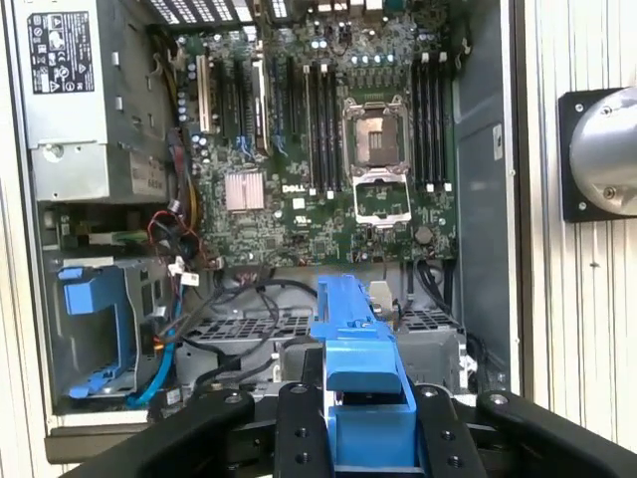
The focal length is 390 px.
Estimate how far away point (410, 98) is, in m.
0.46
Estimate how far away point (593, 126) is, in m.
0.45
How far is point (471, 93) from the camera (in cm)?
41.0
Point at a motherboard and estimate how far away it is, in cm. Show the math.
Position in the image: (315, 117)
Edges: (188, 140), (452, 127)
Size in the image = sqrt((452 - 188)^2 + (140 - 127)^2) = 264 px
Real size: about 31.0 cm
Distance from the camera = focal length * real size / size in the image = 390 * 31.0 / 264 = 45.8 cm
